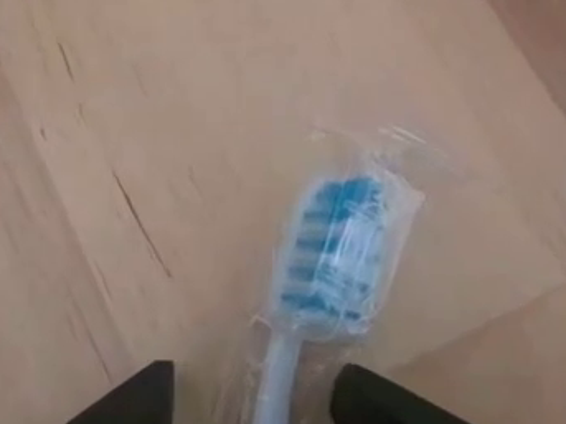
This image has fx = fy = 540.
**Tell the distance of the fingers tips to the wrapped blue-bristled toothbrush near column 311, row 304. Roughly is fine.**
approx 2 cm

